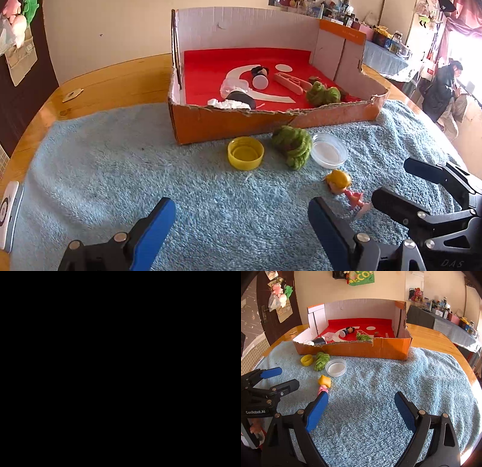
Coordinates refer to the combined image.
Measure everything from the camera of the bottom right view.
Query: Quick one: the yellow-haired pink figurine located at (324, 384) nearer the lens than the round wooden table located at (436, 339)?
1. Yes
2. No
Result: 1
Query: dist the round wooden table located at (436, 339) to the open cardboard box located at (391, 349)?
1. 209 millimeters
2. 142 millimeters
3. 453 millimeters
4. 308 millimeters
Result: 4
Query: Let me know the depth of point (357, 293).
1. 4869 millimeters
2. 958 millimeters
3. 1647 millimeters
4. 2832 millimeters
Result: 2
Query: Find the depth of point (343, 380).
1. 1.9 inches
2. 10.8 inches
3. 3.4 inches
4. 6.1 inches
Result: 4
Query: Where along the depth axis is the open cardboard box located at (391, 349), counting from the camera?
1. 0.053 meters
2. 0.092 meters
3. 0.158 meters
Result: 3
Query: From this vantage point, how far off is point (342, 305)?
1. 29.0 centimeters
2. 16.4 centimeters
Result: 1
